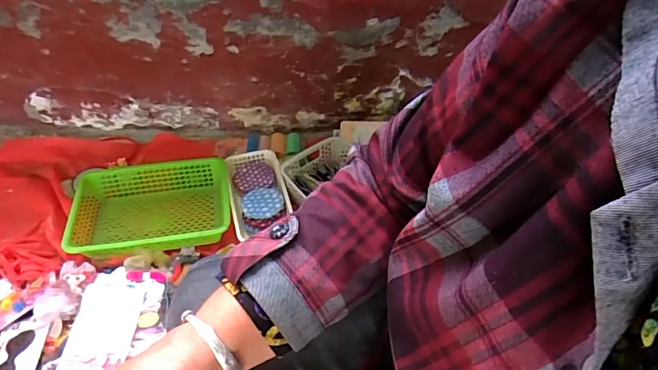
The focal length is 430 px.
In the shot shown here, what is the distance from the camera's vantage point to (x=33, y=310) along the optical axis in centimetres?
76.5

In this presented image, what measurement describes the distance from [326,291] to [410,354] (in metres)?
0.08

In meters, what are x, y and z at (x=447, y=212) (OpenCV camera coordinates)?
(0.069, 0.016, 0.248)

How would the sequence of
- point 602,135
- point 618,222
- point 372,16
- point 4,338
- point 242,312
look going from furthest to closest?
1. point 372,16
2. point 4,338
3. point 242,312
4. point 602,135
5. point 618,222

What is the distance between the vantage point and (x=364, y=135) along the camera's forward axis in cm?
109.6

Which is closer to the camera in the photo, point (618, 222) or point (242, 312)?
point (618, 222)

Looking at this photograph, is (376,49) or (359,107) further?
(359,107)

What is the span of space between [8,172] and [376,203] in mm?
1145

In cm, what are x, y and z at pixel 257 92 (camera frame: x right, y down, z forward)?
(-18.7, -24.2, 111.8)

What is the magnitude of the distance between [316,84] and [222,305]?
2.816 ft

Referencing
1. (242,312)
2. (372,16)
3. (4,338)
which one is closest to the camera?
(242,312)

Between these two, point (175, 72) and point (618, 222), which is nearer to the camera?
point (618, 222)

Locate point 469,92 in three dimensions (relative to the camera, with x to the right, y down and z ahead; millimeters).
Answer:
(88, -58, 268)

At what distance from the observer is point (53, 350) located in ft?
2.39

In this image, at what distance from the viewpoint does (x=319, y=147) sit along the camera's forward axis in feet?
3.46

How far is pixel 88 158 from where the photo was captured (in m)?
1.18

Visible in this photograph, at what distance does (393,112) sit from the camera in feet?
3.79

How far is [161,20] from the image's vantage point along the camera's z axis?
3.205 ft

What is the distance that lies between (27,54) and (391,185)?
109.2cm

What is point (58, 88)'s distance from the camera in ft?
3.66

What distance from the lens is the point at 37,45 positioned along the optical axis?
1.02m

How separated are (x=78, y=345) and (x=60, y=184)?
539mm

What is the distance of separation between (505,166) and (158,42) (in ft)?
3.26
